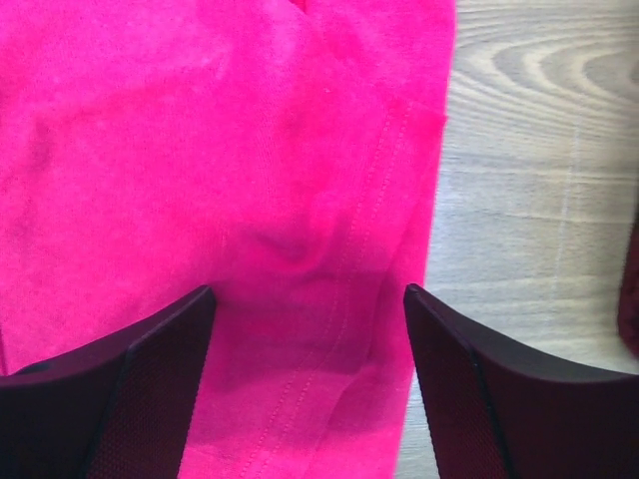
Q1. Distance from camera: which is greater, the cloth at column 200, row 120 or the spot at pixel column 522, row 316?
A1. The spot at pixel column 522, row 316

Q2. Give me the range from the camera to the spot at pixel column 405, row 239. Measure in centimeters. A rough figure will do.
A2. About 16cm

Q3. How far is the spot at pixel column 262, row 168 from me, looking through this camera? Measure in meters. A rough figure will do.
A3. About 0.14m

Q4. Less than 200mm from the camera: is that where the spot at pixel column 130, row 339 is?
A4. Yes

